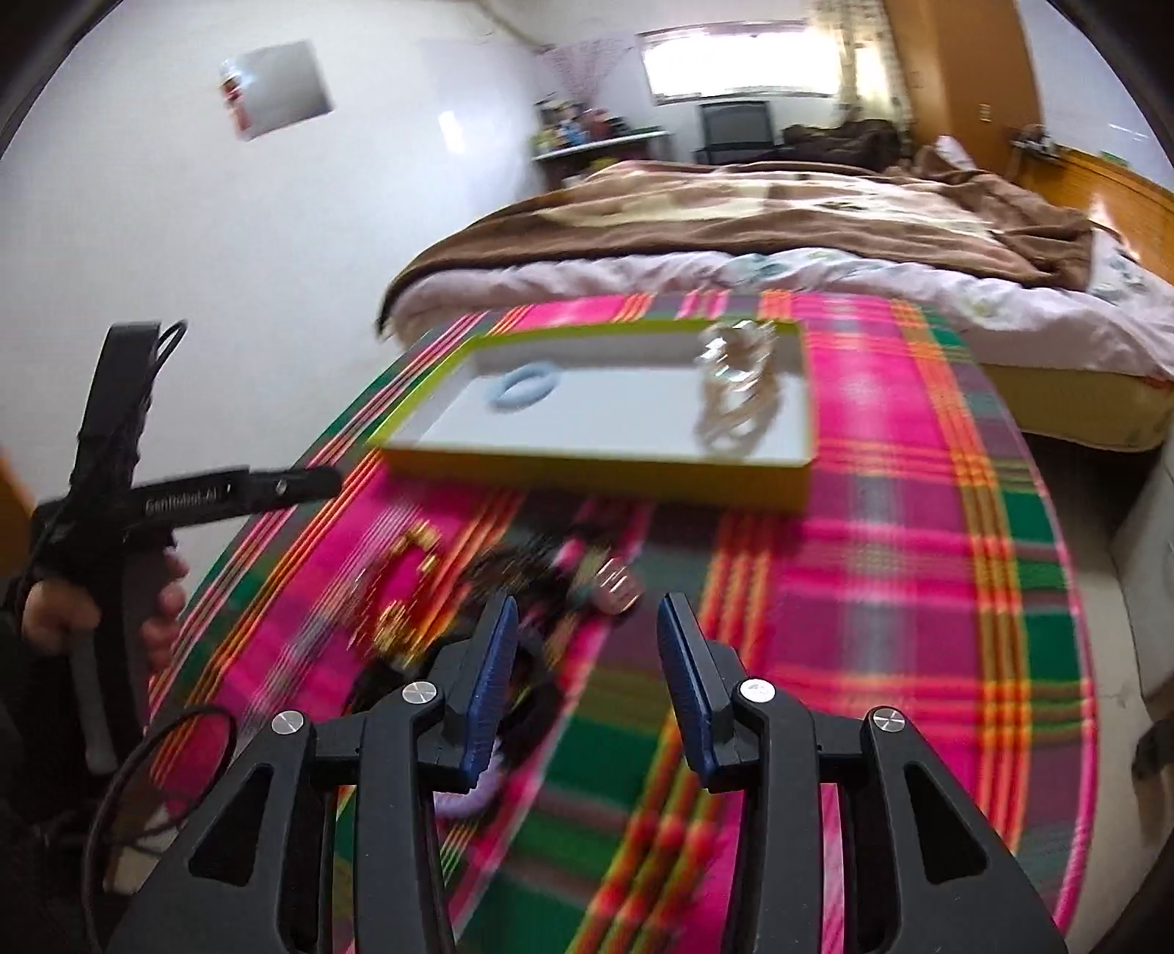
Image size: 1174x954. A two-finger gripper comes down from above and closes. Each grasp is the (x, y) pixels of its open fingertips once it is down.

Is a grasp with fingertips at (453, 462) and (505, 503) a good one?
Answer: No

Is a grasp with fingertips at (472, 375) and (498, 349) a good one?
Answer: No

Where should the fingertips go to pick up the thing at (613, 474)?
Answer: [[686, 398], [790, 404]]

